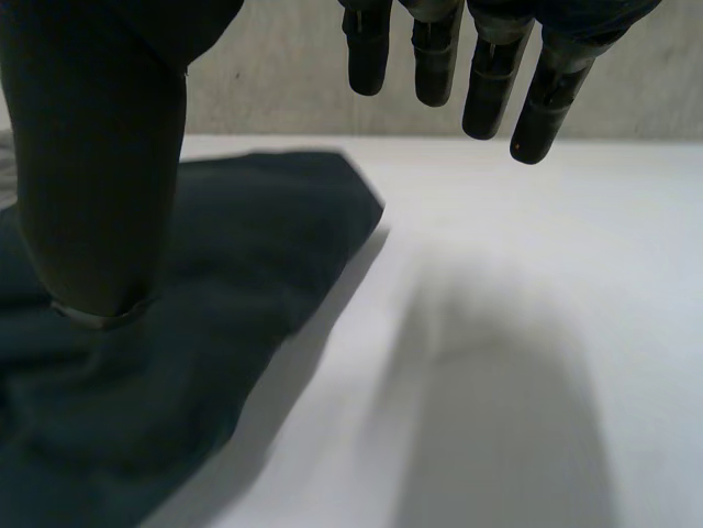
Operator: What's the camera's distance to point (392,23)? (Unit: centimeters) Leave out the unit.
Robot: 62.0
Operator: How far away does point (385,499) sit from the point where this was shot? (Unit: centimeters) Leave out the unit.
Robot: 14.7
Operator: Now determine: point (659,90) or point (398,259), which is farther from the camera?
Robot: point (659,90)
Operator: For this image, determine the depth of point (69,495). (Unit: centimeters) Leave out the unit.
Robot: 14.4
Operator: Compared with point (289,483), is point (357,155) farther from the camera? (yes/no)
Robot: yes
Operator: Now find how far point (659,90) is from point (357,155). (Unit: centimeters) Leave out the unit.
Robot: 39.5
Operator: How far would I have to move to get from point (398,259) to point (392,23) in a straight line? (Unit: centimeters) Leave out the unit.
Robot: 46.4
